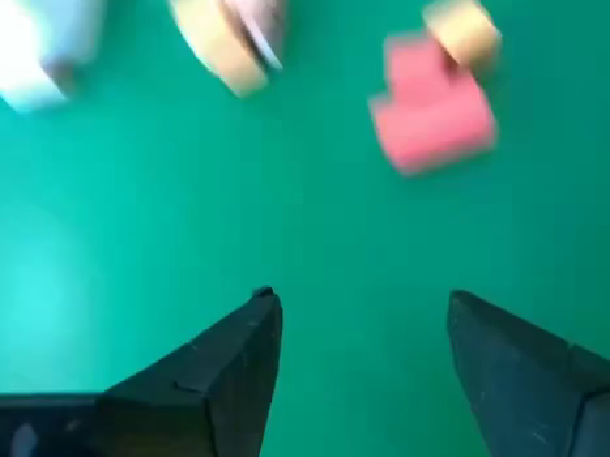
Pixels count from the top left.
1. Give the depth of pixel (533, 204) relative to the camera. In millimetres, please. No need to be exact.
~261 millimetres
2. How distant is pixel (369, 102) from pixel (20, 43), in millimetres? No need to be exact.
~295 millimetres
3. Where along the depth axis is pixel (234, 404), counting from the camera, in millimetres? No need to be exact.
~69 millimetres
4. what depth is pixel (369, 102) at
In millimetres, please. No need to be exact.
~311 millimetres
5. Depth of pixel (124, 186) from the viewer, in millimetres? No need to be exact.
~365 millimetres
